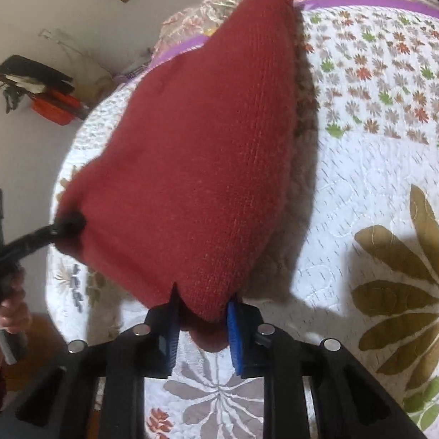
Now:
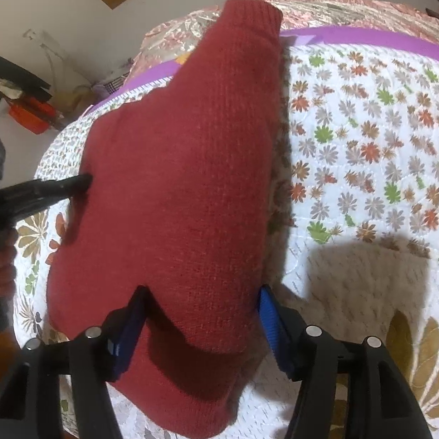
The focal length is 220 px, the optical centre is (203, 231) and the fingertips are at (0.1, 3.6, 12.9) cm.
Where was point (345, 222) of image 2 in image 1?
[353, 121]
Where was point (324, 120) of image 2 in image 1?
[326, 57]
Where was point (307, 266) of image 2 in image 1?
[330, 154]
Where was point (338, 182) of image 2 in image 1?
[343, 95]
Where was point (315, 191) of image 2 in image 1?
[327, 103]
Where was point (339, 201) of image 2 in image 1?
[346, 108]
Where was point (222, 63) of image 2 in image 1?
[246, 28]
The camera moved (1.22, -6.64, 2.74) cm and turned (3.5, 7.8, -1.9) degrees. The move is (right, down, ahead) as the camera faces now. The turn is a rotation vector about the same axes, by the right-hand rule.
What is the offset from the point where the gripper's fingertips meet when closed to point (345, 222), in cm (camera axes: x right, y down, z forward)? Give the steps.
Match in image 1: (353, 121)
Lens distortion: too large to triangulate
Depth by eye ≈ 11.2 cm
Right of the camera ≈ 8.5 cm
Down from the camera ≈ -0.6 cm
From the fingertips = (right, down, depth) − fingertips = (8.5, -0.6, 11.2) − (0.1, 3.6, 12.9) = (8.4, -4.2, -1.7) cm
Between the fingers? no
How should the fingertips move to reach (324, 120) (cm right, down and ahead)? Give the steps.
Match in image 1: (326, 57)
Lens distortion: too large to triangulate
Depth by eye ≈ 12.1 cm
Right of the camera ≈ 8.4 cm
Down from the camera ≈ -7.7 cm
From the fingertips = (right, down, depth) − fingertips = (8.4, -7.7, 12.1) − (0.1, 3.6, 12.9) = (8.3, -11.3, -0.8) cm
Between the fingers? no
